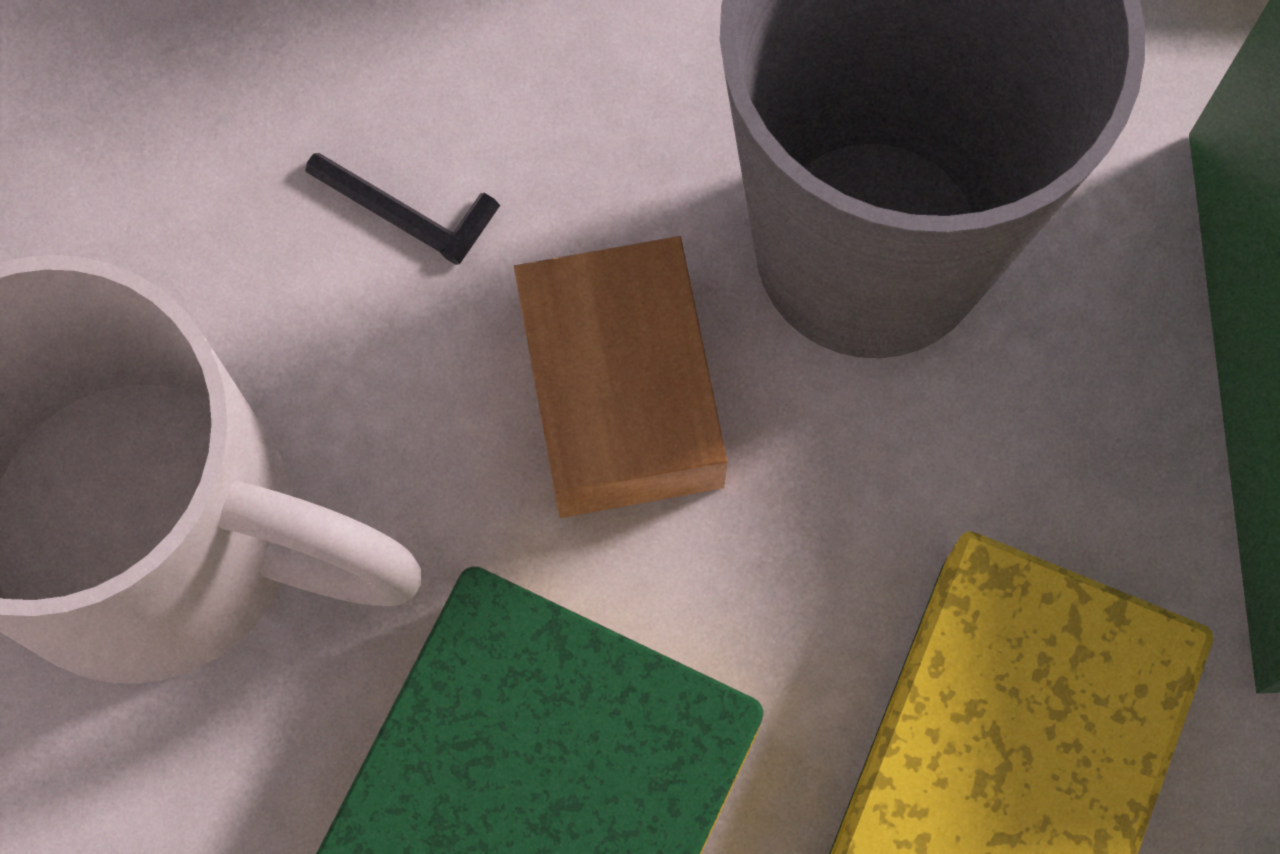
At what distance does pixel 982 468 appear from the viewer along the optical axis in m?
0.49

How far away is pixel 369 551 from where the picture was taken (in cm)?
41.5

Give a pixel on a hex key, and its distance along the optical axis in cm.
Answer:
(404, 213), 49.8 cm

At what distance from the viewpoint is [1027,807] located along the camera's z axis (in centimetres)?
43.6

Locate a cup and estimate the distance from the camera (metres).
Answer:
(915, 148), 0.501 metres

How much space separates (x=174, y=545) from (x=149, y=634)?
40mm

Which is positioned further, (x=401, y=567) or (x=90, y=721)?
(x=90, y=721)

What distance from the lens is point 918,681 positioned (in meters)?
0.44

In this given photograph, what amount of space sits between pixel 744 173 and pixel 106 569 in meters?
0.17

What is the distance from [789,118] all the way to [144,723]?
0.20 meters

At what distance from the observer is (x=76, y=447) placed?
48.5 centimetres

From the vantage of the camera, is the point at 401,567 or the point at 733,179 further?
the point at 733,179

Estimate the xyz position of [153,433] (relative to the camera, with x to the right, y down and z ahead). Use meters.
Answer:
(-0.111, 0.001, 0.485)

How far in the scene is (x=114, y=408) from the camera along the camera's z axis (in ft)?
1.60

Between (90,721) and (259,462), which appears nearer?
(259,462)

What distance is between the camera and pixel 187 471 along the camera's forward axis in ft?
1.58

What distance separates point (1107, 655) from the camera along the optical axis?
0.45 m

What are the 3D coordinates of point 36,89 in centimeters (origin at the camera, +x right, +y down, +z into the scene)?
(-14.5, -8.1, 51.3)

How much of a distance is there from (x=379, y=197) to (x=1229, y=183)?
0.637 feet
